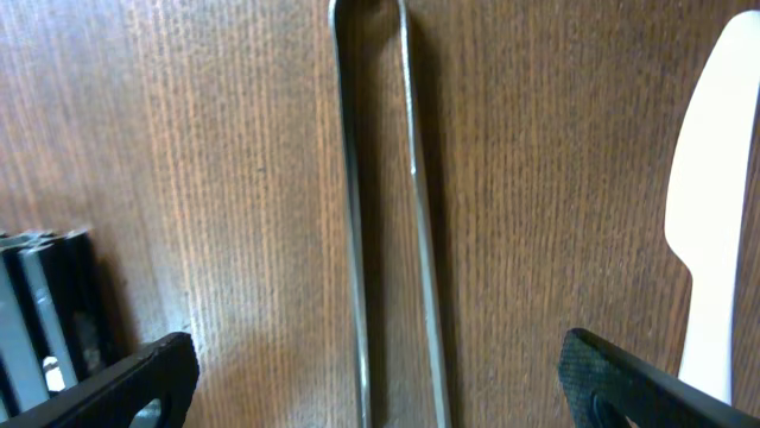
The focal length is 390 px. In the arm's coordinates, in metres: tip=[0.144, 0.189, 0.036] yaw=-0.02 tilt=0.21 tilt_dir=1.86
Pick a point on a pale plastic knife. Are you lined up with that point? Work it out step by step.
Pale plastic knife: at (710, 159)
Spot straight below the gripper: (388, 272)
Offset right in the picture ≈ 0.105 m
Offset up in the picture ≈ 0.043 m
Picture right, in the arm's axes = (cos(yaw), sin(yaw)) = (cos(-0.02), sin(-0.02)) = (1.000, -0.020)
Picture up, in the arm's axes = (-sin(yaw), cos(yaw)) = (0.020, 1.000)
Move = offset right × picture right + offset up × picture up = 0.105 × (1.000, -0.020) + 0.043 × (0.020, 1.000) = (0.106, 0.041) m
Goal = tip + move = (0.144, 0.189) + (0.106, 0.041) = (0.250, 0.230) m
Length of the move = √(0.106² + 0.041²) = 0.114 m
Lined up (within 0.02 m)? 0.114 ≥ 0.02, so no
